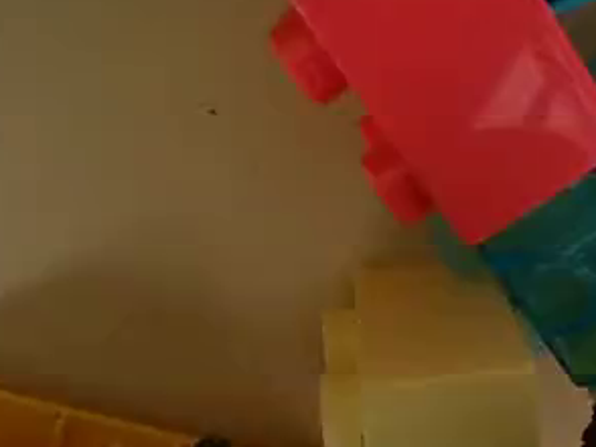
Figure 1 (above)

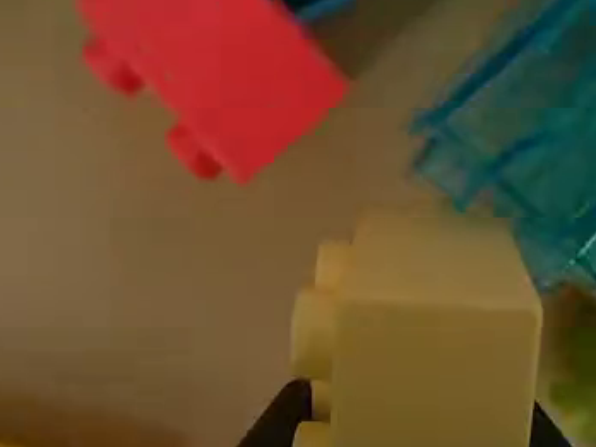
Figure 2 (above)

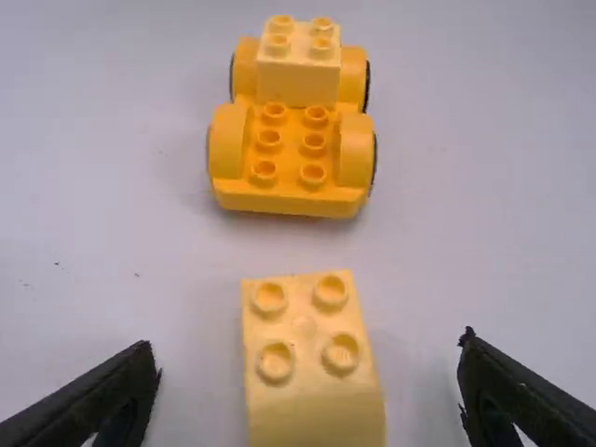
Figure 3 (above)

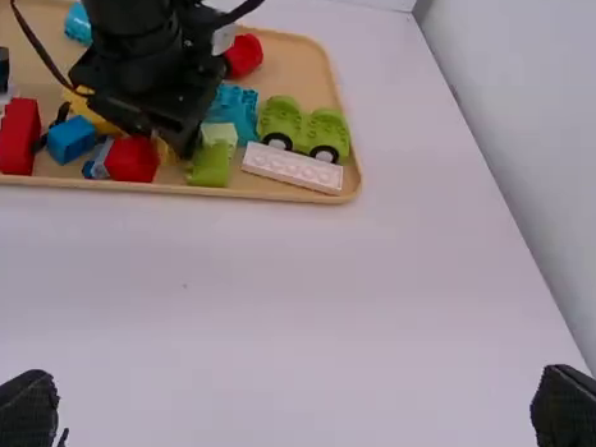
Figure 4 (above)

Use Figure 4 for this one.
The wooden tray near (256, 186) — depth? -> Approximately 465 millimeters
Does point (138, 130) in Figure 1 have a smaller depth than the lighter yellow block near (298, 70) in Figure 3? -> Yes
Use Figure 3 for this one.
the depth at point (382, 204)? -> Approximately 147 millimeters
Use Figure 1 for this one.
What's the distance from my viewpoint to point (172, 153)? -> Approximately 109 millimeters
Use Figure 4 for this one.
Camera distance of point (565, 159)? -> Approximately 510 millimeters
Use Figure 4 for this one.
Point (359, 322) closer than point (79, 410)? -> No
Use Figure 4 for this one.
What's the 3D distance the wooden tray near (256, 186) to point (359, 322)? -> Approximately 156 millimeters
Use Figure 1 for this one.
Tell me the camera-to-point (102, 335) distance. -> Approximately 119 millimeters
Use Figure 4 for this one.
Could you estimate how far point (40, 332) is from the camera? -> Approximately 339 millimeters
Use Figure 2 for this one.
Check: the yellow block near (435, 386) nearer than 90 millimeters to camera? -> Yes
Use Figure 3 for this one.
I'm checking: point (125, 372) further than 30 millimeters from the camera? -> Yes
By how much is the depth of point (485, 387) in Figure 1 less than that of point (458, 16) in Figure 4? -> 612 millimeters
